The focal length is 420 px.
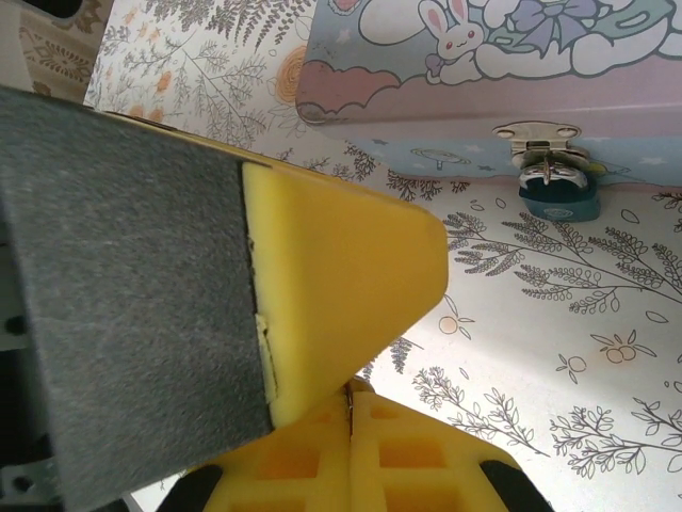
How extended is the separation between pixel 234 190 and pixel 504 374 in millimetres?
152

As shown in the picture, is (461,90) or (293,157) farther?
(293,157)

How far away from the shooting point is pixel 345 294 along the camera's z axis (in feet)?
0.190

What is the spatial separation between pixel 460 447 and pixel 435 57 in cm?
10.8

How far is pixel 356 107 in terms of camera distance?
0.457 ft

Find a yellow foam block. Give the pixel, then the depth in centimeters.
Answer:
(341,288), 5.7 centimeters

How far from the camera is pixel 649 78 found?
0.299 feet

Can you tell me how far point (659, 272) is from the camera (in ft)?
0.473

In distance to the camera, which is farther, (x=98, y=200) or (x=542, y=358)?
(x=542, y=358)

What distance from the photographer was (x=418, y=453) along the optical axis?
2.80 inches

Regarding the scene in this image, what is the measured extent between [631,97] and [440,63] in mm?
52

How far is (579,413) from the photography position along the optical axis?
15.1 centimetres

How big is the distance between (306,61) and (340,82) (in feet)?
0.073

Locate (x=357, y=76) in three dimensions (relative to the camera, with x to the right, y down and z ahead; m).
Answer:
(0.005, -0.061, 0.141)

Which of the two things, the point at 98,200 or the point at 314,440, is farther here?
the point at 314,440

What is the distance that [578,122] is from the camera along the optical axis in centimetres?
10.3

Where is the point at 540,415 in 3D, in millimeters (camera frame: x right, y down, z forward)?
(75, 61, 158)

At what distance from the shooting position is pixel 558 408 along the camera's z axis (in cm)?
15.5
